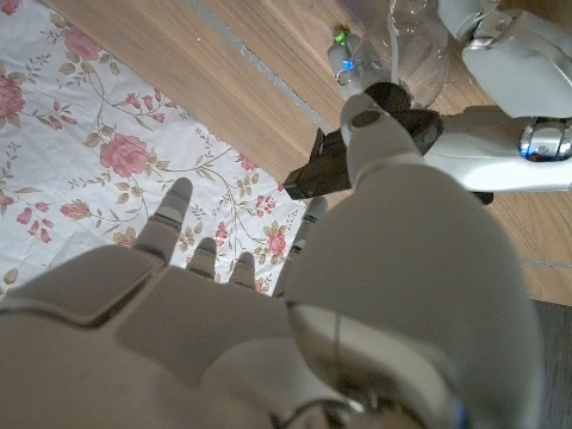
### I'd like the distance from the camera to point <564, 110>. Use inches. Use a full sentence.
The camera sees point <564, 110> at a depth of 6.3 inches.

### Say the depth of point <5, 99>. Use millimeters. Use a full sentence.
Looking through the camera, point <5, 99> is about 416 millimeters away.

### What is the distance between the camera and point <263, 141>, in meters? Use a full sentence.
Looking through the camera, point <263, 141> is about 0.535 meters away.

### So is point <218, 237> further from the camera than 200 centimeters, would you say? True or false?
False.

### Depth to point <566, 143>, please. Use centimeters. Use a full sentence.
The z-distance from the camera to point <566, 143> is 16.8 centimeters.

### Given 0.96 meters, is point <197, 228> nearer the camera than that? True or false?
True.

